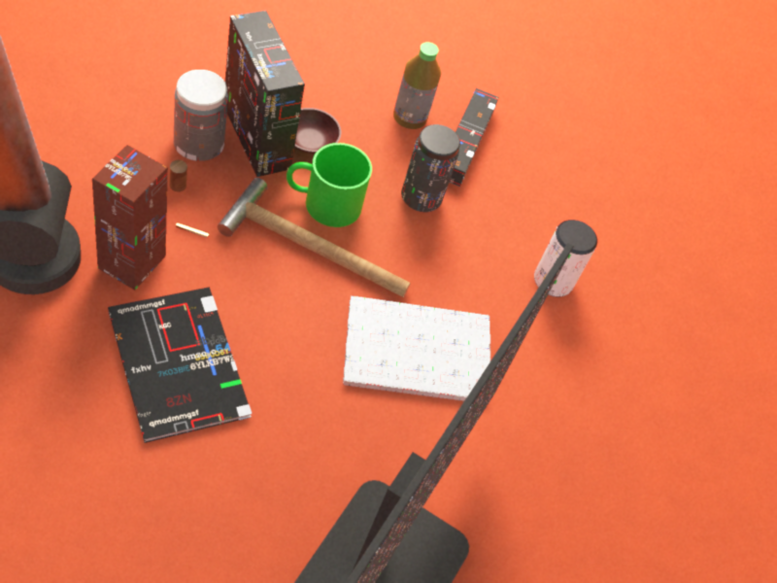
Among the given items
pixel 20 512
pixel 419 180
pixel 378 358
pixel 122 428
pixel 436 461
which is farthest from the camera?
pixel 419 180

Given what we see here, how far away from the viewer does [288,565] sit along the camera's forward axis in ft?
4.598

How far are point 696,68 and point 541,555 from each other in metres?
1.078

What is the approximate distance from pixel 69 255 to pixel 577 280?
768mm

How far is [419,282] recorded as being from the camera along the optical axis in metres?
1.693

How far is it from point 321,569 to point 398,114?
32.02 inches

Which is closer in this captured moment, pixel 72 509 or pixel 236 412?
pixel 72 509

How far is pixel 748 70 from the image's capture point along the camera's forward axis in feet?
6.971

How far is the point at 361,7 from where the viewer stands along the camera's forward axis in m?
2.026

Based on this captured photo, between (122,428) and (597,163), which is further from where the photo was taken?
(597,163)

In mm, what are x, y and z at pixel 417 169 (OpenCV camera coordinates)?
(45, -190, 1699)

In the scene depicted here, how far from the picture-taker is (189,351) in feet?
5.049

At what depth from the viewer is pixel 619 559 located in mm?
1490

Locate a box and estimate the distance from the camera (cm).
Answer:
[262, 92], 161.6 cm

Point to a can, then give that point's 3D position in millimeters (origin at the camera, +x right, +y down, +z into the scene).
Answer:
[576, 258], at (283, -49, 1638)

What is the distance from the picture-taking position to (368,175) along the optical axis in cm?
167.0

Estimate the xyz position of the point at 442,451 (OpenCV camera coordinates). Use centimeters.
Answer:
(5.3, 15.6, 106.1)

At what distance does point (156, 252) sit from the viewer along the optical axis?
159.2 centimetres

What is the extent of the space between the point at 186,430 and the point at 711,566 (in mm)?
747
